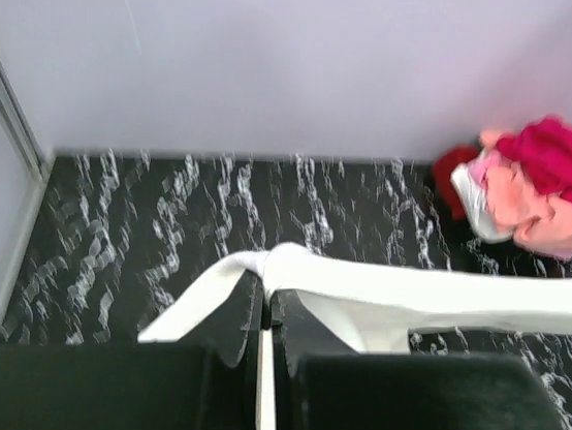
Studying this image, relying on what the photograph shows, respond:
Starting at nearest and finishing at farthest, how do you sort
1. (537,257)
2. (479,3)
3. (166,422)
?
(166,422) → (479,3) → (537,257)

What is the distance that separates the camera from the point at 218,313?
9.5 cm

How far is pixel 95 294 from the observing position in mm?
618

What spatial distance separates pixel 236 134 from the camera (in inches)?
32.20

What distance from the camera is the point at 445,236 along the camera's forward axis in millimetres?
806

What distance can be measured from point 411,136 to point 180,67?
19.50 inches

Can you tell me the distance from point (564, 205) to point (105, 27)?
2.630ft

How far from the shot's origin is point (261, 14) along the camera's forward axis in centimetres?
62.8

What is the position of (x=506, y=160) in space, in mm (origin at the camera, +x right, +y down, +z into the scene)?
(425, -104, 785)

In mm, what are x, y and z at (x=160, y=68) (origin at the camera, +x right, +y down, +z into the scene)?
(-213, -248, 681)

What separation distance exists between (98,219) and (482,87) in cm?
76.3

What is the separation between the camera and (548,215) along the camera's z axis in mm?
675

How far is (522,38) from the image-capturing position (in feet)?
2.346

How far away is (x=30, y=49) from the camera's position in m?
0.626

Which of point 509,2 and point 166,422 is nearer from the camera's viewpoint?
point 166,422

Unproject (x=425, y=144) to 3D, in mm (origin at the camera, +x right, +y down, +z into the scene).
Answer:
(308, -156, 898)

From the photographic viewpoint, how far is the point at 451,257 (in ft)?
2.543

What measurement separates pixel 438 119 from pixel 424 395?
2.911 feet

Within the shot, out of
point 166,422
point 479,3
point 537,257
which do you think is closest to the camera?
point 166,422

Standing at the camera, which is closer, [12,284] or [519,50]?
[12,284]

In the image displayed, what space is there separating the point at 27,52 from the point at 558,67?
93.6cm

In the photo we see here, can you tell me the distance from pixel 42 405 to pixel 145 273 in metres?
0.666

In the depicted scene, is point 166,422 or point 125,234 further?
point 125,234
